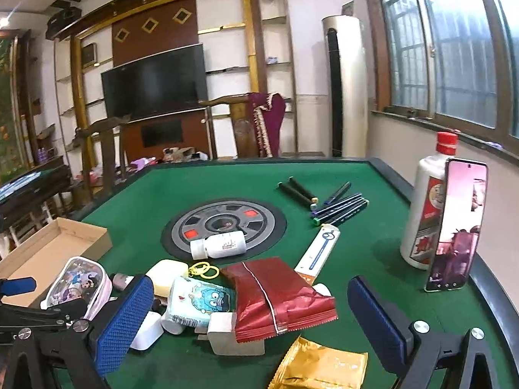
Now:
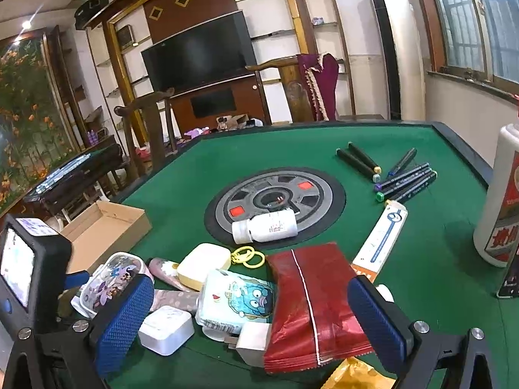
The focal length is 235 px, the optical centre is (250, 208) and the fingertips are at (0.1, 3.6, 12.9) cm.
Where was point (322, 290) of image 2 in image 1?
[273, 286]
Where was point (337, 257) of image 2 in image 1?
[283, 265]
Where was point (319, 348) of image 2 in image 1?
[276, 321]
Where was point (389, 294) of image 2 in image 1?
[327, 291]
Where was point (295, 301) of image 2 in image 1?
[252, 292]
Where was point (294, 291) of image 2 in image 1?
[250, 286]
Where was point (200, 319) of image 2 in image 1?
[169, 315]
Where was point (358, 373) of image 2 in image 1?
[309, 349]
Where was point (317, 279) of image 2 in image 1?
[267, 280]
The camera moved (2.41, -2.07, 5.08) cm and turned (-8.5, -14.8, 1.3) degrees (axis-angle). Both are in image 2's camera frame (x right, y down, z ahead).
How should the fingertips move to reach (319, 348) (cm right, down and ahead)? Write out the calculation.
Match in image 1: (276, 321)
Lens distortion: too large to triangulate
Depth by eye ≈ 11.5 cm
Right of the camera ≈ 4.1 cm
Down from the camera ≈ 8.2 cm
From the fingertips = (right, down, depth) - fingertips = (4.1, 8.2, 11.5) - (0.1, 3.6, 12.9) = (4.0, 4.6, -1.4) cm
Is that point where the fingertips would close? no
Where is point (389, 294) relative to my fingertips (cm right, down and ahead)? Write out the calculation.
Match in image 1: (327, 291)
Lens distortion: too large to triangulate
Depth by eye ≈ 15.9 cm
Right of the camera ≈ 11.4 cm
Down from the camera ≈ 7.1 cm
From the fingertips = (right, down, depth) - fingertips = (11.4, 7.1, 15.9) - (0.1, 3.6, 12.9) = (11.3, 3.5, 3.0) cm
Is that point where the fingertips would close? no
